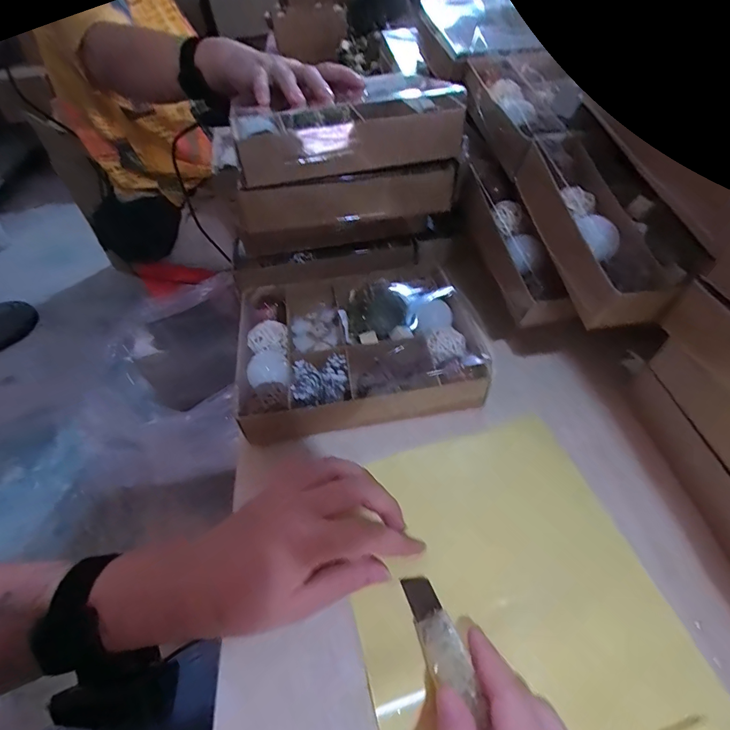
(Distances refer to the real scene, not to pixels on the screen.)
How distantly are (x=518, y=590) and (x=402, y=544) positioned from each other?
0.081 metres

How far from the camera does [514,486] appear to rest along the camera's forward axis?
0.308 meters

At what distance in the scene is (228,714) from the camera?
230mm

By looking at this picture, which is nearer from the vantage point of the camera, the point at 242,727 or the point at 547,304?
the point at 242,727

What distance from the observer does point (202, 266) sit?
104.8cm

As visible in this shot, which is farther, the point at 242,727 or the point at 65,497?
the point at 65,497

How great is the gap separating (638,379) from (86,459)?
145.6 centimetres

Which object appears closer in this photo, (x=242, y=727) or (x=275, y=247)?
(x=242, y=727)

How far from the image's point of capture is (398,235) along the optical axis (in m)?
0.454

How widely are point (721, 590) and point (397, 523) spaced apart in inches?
7.98

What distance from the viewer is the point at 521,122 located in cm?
37.0

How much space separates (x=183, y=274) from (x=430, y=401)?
0.909 meters

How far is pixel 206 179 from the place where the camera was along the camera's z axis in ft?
2.958

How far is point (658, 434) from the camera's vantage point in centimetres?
31.6

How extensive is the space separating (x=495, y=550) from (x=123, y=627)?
23.4 centimetres

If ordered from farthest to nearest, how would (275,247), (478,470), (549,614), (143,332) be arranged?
(143,332) → (275,247) → (478,470) → (549,614)

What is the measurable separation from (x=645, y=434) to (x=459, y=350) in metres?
0.159

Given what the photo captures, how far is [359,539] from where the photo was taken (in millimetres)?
258

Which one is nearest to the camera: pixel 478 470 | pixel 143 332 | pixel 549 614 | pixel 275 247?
pixel 549 614

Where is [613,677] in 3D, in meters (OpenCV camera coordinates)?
(0.141, 0.177, 0.234)

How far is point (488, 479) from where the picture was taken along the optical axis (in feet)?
1.026

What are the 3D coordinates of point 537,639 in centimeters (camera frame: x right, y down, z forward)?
(10.5, 16.7, 24.9)

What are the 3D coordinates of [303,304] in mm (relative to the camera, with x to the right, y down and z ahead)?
(-66, -66, 445)
